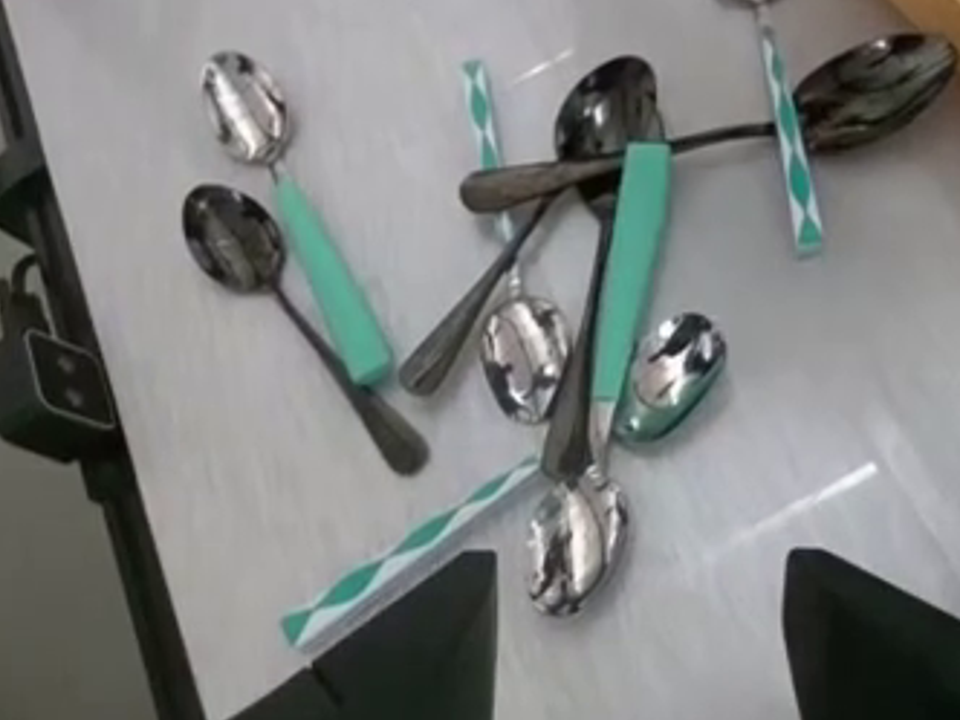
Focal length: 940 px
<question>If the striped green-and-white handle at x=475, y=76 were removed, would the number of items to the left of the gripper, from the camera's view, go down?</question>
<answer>yes</answer>
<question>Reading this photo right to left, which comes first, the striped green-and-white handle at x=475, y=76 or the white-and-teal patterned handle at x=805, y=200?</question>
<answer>the white-and-teal patterned handle</answer>
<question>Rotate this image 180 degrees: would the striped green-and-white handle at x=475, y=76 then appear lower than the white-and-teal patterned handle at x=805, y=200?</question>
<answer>yes</answer>
